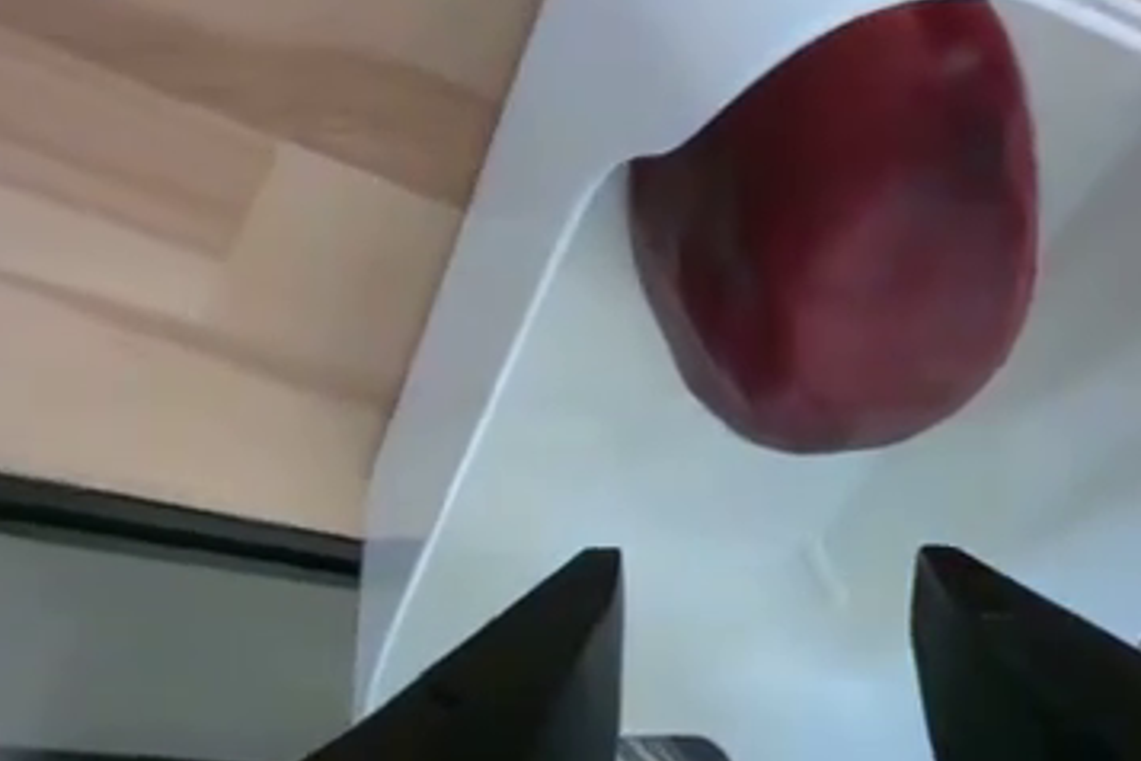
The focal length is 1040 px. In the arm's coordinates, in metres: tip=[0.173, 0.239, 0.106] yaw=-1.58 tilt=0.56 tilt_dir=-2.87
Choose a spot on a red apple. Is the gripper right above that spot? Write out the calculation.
Red apple: pixel (845, 222)
Where the gripper would land: (694, 214)
Error right in the picture ≈ 0.020 m
Error up in the picture ≈ 0.002 m
Picture right, in the arm's axes = (cos(yaw), sin(yaw)) = (cos(-1.58), sin(-1.58)) = (-0.009, -1.000)
Picture up, in the arm's axes = (-sin(yaw), cos(yaw)) = (1.000, -0.009)
Move = error right × picture right + error up × picture up = 0.020 × (-0.009, -1.000) + 0.002 × (1.000, -0.009) = (0.002, -0.020) m
Goal = tip + move = (0.173, 0.239) + (0.002, -0.020) = (0.175, 0.219) m
Distance to move = √(0.002² + (-0.020)²) = 0.02010 m
Lined up (within 0.02 m)? 0.02010 ≥ 0.02, so no
